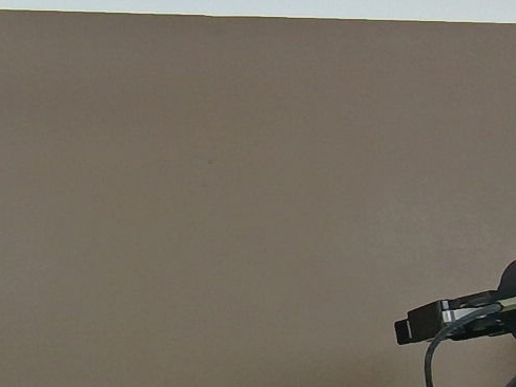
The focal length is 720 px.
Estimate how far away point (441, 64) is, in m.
0.933
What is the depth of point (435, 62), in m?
0.931
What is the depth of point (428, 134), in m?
0.923
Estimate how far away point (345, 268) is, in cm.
89.2
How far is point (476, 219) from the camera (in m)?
0.899
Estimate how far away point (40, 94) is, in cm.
92.4
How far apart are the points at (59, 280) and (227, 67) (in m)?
0.348
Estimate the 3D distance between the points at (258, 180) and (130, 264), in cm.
19.1
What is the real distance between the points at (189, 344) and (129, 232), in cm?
15.8
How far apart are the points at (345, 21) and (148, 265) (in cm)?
40.8
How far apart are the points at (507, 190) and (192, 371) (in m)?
0.453
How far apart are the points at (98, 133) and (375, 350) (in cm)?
44.1
